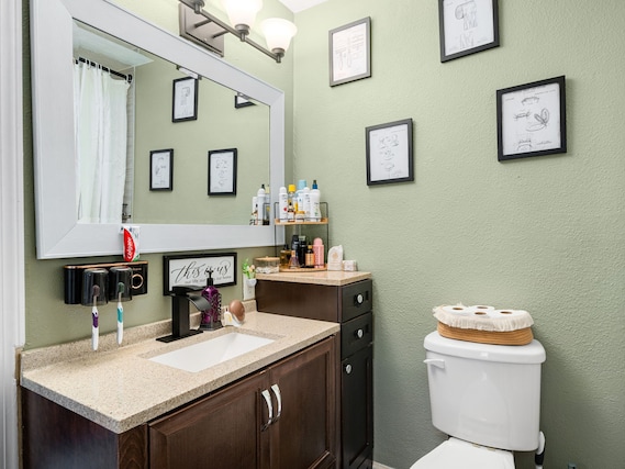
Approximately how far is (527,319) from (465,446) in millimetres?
544

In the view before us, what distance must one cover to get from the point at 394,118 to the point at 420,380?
4.31 feet

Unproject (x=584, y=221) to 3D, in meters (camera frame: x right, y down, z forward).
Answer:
(1.07, -0.05, 1.37)

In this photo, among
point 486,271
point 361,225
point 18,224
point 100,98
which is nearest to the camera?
point 18,224

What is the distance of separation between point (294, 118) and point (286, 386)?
1.54 meters

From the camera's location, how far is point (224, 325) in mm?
1561

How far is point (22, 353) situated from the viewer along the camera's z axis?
1055mm

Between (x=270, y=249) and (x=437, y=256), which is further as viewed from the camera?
(x=270, y=249)

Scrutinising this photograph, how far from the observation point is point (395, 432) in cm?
180

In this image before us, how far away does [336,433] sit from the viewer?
1.55 meters

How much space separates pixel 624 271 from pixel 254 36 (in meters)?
1.99

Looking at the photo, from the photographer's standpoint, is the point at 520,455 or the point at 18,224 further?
the point at 520,455

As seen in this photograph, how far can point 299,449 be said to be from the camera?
1329mm

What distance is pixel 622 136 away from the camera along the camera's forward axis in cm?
130

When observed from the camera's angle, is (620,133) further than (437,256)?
No

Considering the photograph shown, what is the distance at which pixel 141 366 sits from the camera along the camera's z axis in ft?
3.63

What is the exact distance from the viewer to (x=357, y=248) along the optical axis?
1934 mm

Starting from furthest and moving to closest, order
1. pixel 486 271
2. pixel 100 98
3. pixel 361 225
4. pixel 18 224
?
1. pixel 361 225
2. pixel 486 271
3. pixel 100 98
4. pixel 18 224

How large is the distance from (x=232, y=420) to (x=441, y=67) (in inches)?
67.0

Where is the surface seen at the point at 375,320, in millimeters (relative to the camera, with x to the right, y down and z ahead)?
(333, 454, 1880)

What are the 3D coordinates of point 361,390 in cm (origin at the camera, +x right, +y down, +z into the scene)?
(25, 77, 176)

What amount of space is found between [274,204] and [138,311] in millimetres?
914

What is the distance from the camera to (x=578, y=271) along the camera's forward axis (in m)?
1.39
